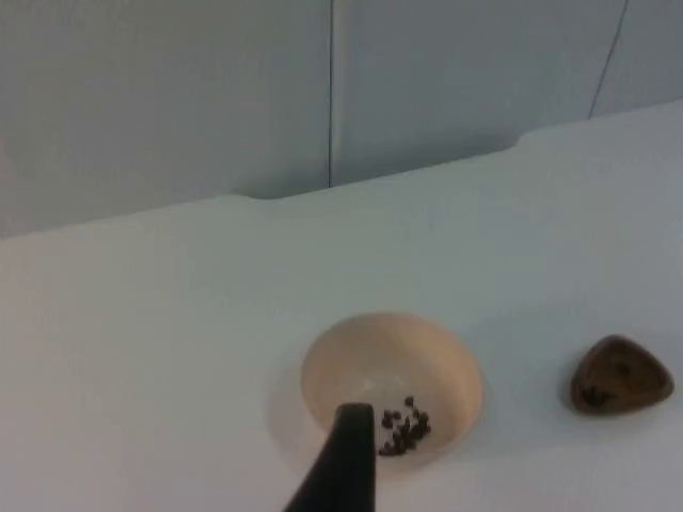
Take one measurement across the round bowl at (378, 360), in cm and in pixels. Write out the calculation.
Physical span ≈ 14.0 cm
Edges: (313, 342), (472, 425)
Apparent span = √((472 - 313)² + (425 - 342)²) = 179 px
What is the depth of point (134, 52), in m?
0.623
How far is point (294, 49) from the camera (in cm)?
68.6
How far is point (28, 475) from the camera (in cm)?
51.1
